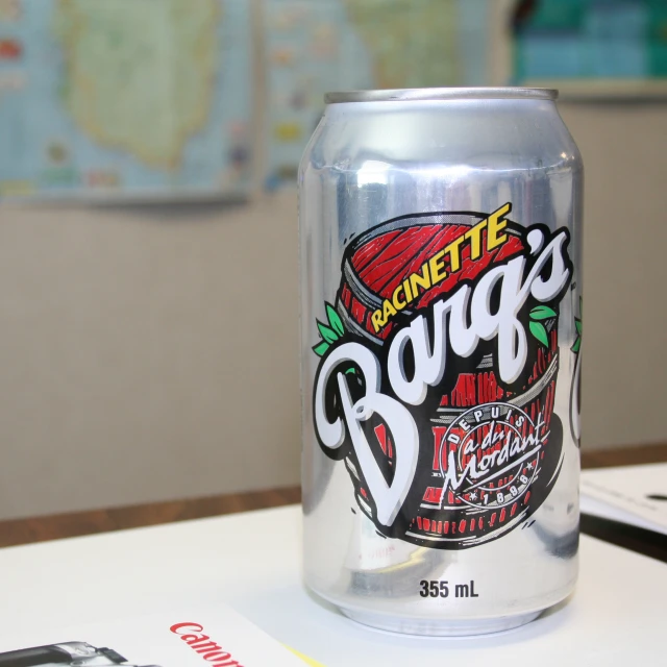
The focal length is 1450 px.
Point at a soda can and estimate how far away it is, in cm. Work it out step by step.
Pixel: (441, 359)
Edge pixels: (441, 92), (441, 634)
Size in the image = 634 - 92 = 542 px
True size ~ 12.4 cm
Distance = focal length * true size / size in the image = 1450 * 12.4 / 542 = 33.2 cm
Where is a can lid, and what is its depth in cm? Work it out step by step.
Pixel: (439, 95)
Edge pixels: (324, 97), (558, 93)
Size in the image = sqrt((558 - 324)**2 + (97 - 93)**2) = 234 px
True size ~ 5.3 cm
Distance = focal length * true size / size in the image = 1450 * 5.3 / 234 = 32.8 cm
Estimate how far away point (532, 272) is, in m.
0.329
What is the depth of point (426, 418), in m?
0.328
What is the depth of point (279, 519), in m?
0.440
